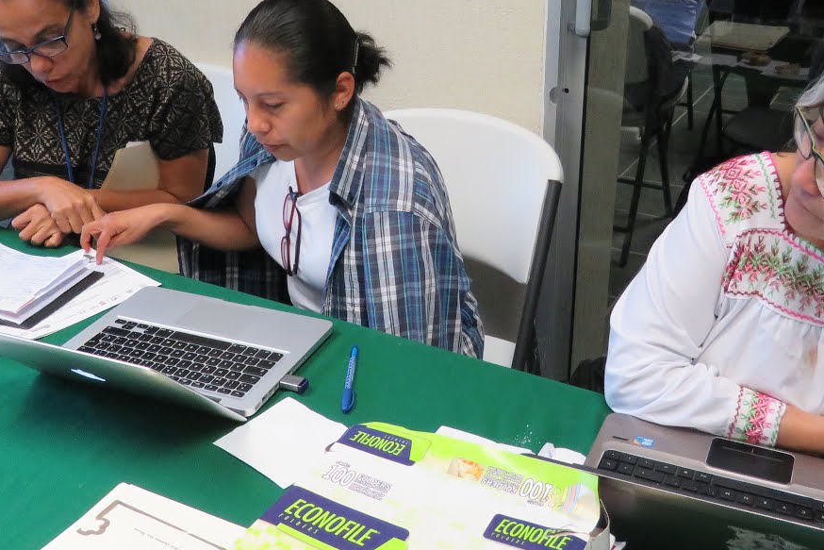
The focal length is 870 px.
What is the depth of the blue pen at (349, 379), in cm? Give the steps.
Edge pixels: (355, 344), (345, 415)
Actual span across the line of sight ≈ 10.2 cm
Span in pixels = sqrt((355 - 345)^2 + (415 - 344)^2) = 72 px
Distance = focal length * actual span / span in pixels = 870 * 10.2 / 72 = 123.2 cm
